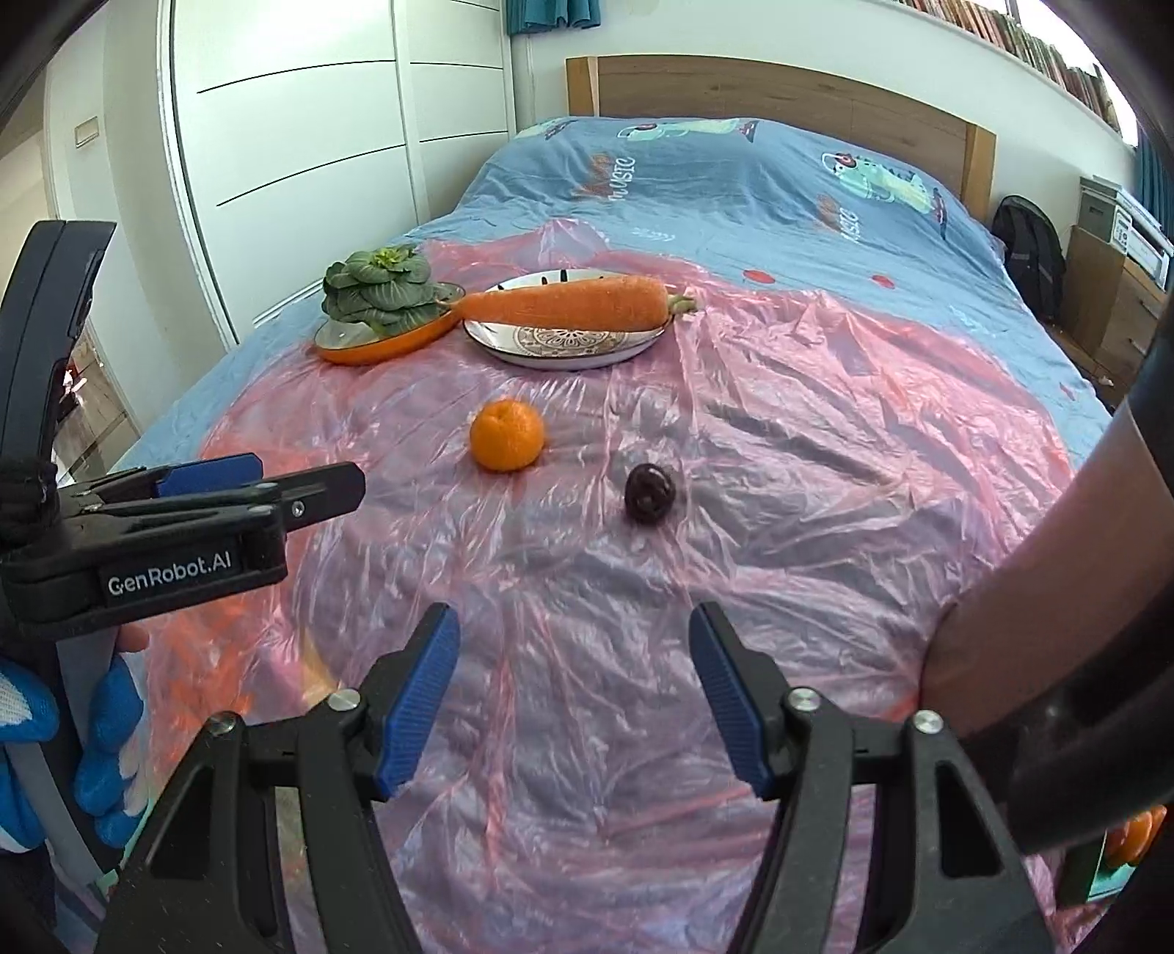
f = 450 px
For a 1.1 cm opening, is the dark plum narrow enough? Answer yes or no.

No.

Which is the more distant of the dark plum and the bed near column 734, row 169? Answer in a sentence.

The bed is further.

